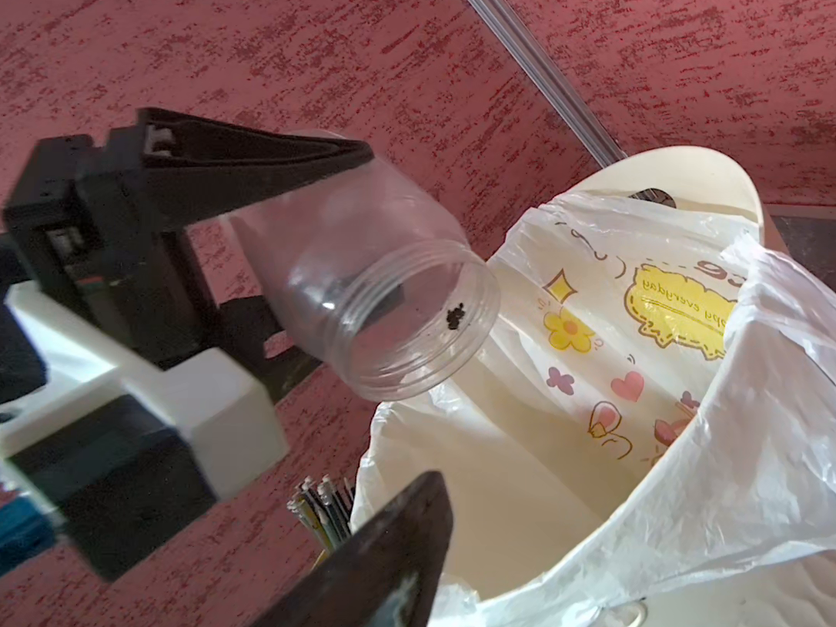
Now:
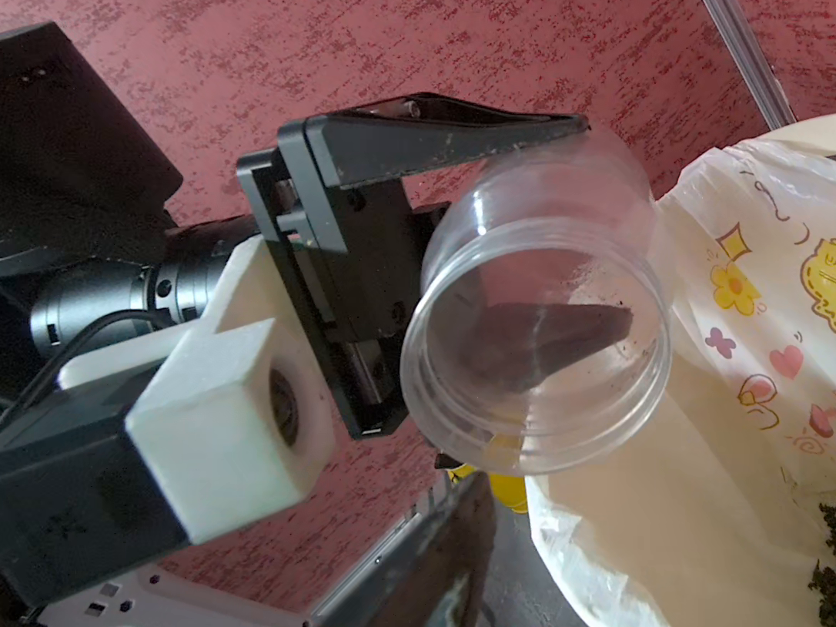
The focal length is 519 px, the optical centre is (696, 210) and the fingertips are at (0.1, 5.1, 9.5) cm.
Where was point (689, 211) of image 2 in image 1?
[515, 268]
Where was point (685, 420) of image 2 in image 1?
[544, 470]
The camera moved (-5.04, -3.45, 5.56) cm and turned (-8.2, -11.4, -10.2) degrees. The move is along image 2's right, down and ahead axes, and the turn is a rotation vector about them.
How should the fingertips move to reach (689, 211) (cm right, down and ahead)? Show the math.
Match in image 1: (515, 268)
Lens distortion: small
Without the rotation = (515, 268) rotated by (8.2, 11.4, 10.2) degrees = (624, 170)
Disparity in x = 624 − 689 = -65 px
Pixels from centre = 624 − 696 = -72 px
Depth = (focal length × move right − pixels from centre × move ahead) / disparity = (519 × (-5.04) − (-72) × 5.56) / (-65) = (-2615.76 − (-400.32)) / (-65) = -2215.44 / (-65) = 34.1 cm
Right of the camera = (x − centre x) × depth / focal length = (689 − 696) × 34.1 / 519 = -0.5 cm
Down from the camera = (y − centre y) × depth / focal length = (211 − 210) × 34.1 / 519 = 0.1 cm
Offset = (right, down, depth) − fingertips = (-0.5, 0.1, 34.1) − (0.1, 5.1, 9.5) = (-0.6, -5.0, 24.6) cm
Between the fingers? no
